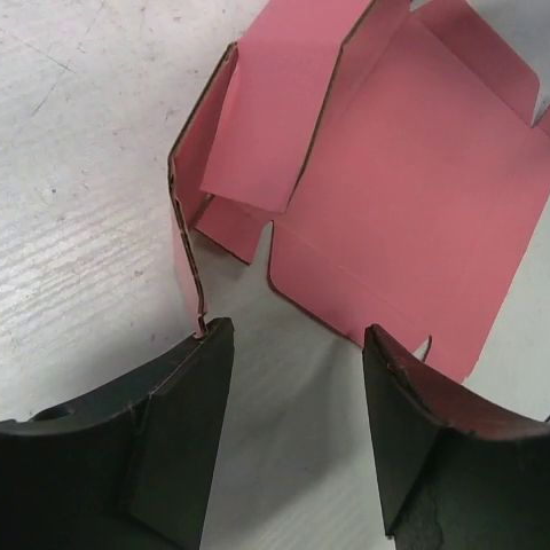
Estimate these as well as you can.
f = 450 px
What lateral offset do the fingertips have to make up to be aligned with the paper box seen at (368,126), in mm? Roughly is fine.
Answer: 27 right
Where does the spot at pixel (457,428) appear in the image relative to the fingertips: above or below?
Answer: below
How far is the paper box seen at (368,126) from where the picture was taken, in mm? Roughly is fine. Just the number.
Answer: 181
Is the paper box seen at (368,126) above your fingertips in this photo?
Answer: yes
